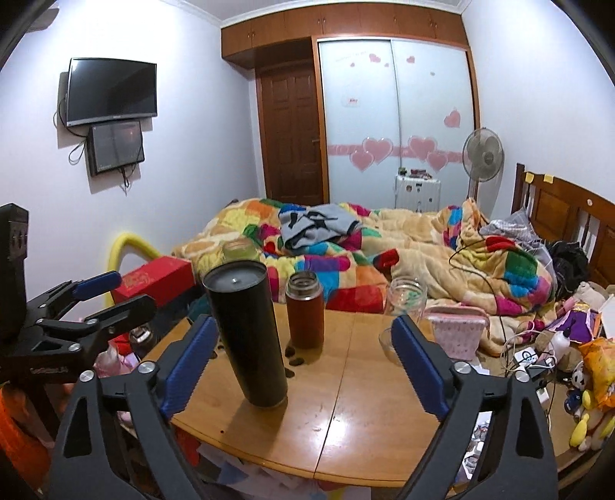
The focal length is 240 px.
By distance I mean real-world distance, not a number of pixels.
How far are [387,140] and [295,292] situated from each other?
208.5cm

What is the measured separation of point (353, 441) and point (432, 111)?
238.9cm

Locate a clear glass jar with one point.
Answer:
(405, 302)

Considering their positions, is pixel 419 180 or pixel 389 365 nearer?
pixel 389 365

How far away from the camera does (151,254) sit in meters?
1.403

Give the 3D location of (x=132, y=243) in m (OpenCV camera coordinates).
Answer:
(-1.089, -0.077, 1.239)

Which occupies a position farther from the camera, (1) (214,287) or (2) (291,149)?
(2) (291,149)

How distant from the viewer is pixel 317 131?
259.4cm

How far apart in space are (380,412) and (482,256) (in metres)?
0.695

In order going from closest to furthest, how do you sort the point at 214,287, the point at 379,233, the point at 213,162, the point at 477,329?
the point at 214,287 < the point at 477,329 < the point at 379,233 < the point at 213,162

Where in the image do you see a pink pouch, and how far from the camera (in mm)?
(458, 331), 474 mm

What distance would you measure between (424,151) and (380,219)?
1223mm

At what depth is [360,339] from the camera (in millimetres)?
404

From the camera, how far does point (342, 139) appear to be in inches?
80.41

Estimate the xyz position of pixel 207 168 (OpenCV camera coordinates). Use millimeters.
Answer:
(-888, -816, 2013)

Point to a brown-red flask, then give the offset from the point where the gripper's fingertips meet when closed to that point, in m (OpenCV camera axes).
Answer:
(305, 309), offset (0.005, 0.045, 0.227)

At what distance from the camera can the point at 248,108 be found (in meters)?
2.545

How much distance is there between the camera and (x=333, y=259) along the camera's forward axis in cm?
74.1

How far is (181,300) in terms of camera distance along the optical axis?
739 mm

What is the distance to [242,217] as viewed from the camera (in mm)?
1204
